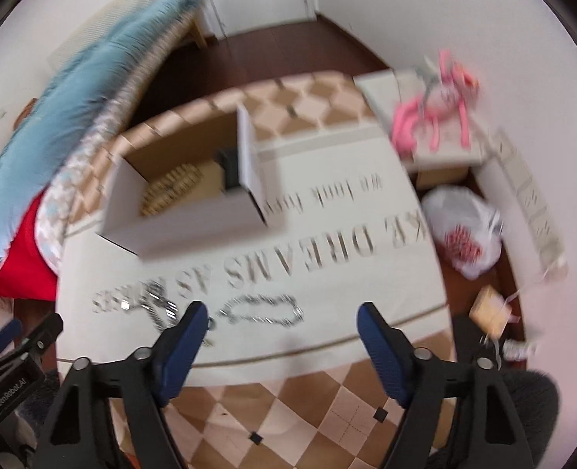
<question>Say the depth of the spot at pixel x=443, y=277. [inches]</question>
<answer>About 24.0 in.</answer>
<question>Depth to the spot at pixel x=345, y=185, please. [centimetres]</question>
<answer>About 25.6 cm.</answer>
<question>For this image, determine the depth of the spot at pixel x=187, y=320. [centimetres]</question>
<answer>About 8.8 cm.</answer>
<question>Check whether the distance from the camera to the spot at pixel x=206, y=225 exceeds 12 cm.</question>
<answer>Yes.</answer>
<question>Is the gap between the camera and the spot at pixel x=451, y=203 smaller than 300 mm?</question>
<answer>No.</answer>
